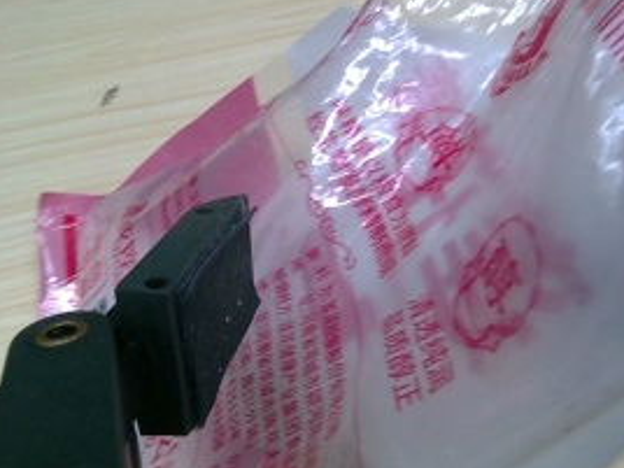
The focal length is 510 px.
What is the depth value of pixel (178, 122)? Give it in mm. 240mm
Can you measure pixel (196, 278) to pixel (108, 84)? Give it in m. 0.216m
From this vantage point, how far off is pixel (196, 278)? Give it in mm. 78mm
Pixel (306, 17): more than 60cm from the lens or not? nope
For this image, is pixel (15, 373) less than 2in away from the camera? nope
